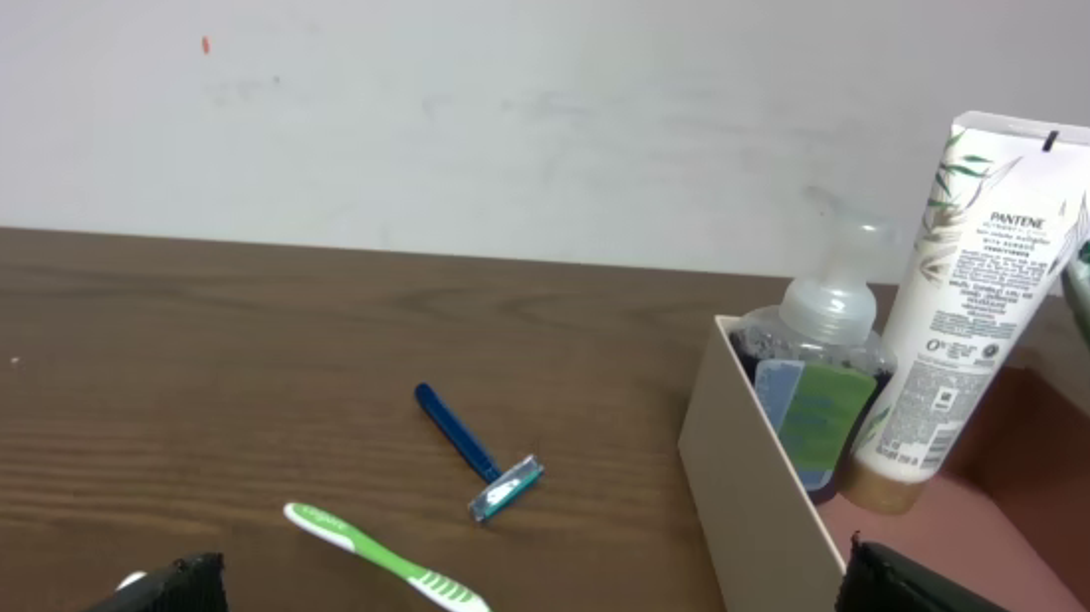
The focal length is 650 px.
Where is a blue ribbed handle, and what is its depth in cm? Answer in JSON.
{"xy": [452, 428], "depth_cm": 37.6}
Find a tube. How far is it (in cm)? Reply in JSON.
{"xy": [1029, 175], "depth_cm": 27.7}
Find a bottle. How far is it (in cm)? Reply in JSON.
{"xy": [819, 363], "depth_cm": 30.5}
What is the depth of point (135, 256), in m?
0.55
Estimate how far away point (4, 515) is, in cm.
29.9
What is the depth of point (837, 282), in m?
0.30
